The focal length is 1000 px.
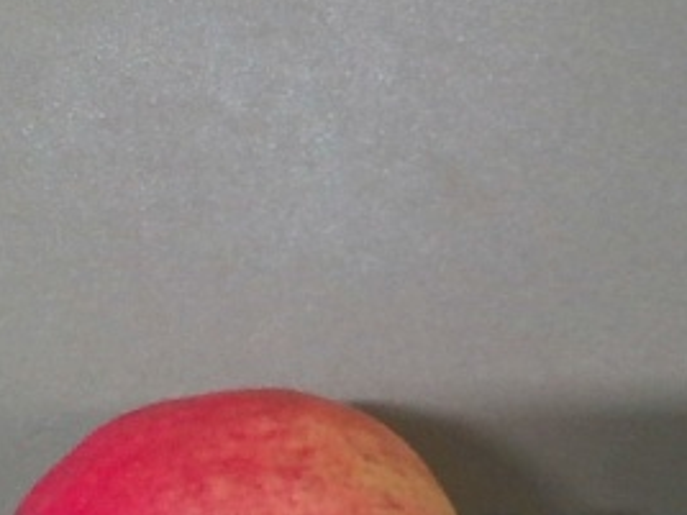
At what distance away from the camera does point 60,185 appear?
0.211 metres

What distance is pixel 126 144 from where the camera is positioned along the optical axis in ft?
0.685

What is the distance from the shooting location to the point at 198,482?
139mm

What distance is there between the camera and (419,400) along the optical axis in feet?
0.647

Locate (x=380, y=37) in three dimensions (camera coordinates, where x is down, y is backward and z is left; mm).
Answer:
(-45, -199, -7)

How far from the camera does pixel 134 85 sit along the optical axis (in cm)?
20.9

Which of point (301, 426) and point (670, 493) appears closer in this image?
point (301, 426)

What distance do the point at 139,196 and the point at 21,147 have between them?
0.098ft

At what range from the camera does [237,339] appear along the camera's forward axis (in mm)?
204

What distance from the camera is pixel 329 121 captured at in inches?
7.92

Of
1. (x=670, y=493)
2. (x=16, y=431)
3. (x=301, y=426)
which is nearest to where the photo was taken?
(x=301, y=426)

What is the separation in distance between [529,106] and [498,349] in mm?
48

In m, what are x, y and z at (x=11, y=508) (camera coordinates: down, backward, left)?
(0.053, -0.213, 0.071)

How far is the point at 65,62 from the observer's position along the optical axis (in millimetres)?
212

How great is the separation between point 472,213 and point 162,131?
67 mm

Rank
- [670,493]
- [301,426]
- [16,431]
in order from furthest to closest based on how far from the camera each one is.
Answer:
[16,431] > [670,493] > [301,426]

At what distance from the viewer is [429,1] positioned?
0.198 m

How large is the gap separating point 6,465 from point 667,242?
0.143 metres

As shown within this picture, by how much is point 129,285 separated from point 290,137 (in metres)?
0.046

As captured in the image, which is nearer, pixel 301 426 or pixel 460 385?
pixel 301 426

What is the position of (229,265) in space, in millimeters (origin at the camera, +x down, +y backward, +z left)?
(1, -204, 24)
